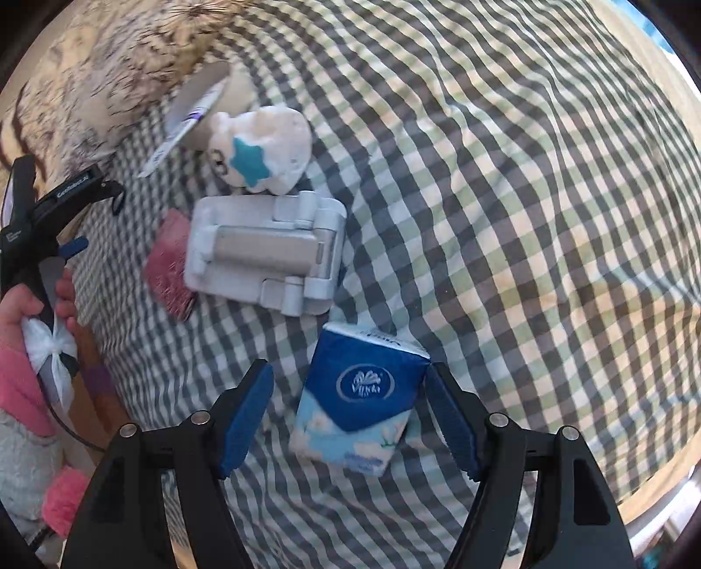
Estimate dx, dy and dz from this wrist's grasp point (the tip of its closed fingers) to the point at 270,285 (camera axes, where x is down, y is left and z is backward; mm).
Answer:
(-42, 43, -10)

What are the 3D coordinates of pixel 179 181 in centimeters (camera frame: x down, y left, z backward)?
(-9.4, 14.1, -17.8)

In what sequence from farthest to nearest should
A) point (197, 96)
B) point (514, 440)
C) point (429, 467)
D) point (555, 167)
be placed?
point (197, 96), point (429, 467), point (555, 167), point (514, 440)

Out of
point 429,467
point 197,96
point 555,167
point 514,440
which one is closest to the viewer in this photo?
point 514,440

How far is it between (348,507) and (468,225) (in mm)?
181

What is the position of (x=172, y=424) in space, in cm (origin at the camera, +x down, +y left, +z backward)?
(11.7, 16.0, -18.5)

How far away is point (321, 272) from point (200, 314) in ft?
0.340

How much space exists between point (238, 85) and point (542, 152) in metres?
0.202

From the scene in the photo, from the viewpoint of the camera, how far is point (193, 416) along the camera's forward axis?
7.0 cm

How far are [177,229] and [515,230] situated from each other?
22.0cm

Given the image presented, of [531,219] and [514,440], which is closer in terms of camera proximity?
[514,440]

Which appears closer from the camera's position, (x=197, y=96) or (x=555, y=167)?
(x=555, y=167)

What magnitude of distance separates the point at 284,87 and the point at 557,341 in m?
0.228

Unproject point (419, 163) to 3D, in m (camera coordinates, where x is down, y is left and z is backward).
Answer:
(-0.066, -0.034, -0.121)

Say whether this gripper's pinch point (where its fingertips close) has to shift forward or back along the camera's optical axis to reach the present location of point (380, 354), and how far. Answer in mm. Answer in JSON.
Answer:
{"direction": "back", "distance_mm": 20}

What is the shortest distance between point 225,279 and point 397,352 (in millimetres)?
104

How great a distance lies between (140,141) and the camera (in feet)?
0.652

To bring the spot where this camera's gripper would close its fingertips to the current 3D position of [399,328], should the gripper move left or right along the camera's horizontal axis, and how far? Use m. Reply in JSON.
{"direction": "right", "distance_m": 0.023}

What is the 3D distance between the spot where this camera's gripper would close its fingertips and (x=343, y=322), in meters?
0.024

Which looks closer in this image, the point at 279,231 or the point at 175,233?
the point at 279,231

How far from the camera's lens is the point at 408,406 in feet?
0.360

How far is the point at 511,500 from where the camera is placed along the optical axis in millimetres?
41

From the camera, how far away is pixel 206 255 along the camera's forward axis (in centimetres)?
14.0

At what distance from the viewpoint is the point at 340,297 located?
0.447 feet

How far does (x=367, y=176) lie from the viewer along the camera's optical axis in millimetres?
130

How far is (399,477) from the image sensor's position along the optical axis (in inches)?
5.01

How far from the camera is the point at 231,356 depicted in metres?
0.161
